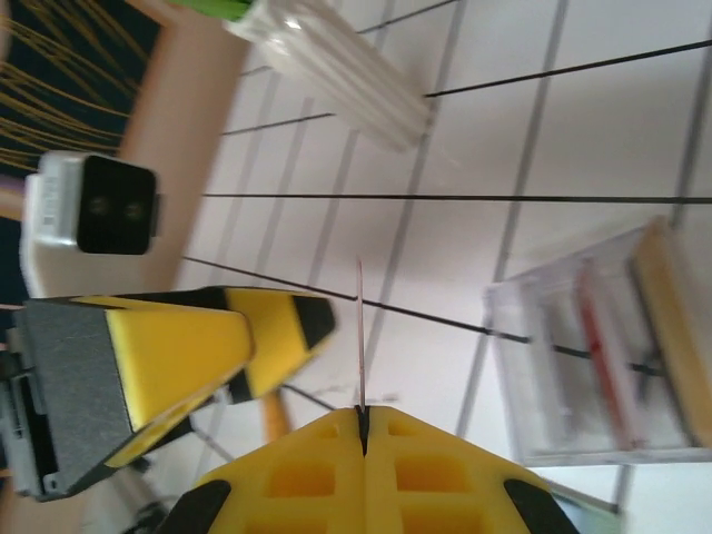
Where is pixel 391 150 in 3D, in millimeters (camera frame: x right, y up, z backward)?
(33, 114, -413)

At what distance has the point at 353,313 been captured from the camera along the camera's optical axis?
403 millimetres

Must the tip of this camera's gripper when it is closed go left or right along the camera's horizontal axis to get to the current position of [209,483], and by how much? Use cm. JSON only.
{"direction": "left", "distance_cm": 2.3}

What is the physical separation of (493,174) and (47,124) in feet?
1.95

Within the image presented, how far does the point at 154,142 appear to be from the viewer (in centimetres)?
68.0

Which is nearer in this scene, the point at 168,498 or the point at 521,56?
the point at 521,56

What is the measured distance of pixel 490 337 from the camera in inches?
12.20

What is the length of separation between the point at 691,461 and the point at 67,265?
31.1 cm

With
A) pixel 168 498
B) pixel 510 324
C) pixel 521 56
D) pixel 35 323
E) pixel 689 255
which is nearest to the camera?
pixel 35 323

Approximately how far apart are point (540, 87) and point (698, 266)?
0.17 meters

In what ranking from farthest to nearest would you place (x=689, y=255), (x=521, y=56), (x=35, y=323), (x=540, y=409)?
(x=521, y=56)
(x=540, y=409)
(x=689, y=255)
(x=35, y=323)

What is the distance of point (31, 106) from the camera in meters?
0.57

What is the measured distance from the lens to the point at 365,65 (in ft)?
1.09

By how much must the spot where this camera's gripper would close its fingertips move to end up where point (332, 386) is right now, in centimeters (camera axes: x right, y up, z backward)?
(-2.4, -7.0, -30.7)

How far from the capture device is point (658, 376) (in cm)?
23.9

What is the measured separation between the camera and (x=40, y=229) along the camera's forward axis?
178 millimetres

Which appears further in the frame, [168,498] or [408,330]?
[168,498]

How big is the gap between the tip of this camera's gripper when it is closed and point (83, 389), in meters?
0.09

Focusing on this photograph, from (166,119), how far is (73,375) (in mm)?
658

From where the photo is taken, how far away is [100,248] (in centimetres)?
18.8

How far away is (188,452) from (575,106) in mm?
538

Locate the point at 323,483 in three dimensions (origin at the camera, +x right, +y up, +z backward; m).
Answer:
(-0.005, -0.035, -0.072)

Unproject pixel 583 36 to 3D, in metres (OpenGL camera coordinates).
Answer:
(0.166, 0.172, -0.317)

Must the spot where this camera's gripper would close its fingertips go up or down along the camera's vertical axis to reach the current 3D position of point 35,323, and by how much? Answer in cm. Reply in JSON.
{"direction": "up", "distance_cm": 1.9}

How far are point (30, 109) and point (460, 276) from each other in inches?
23.73

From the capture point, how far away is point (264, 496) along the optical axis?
0.06 meters
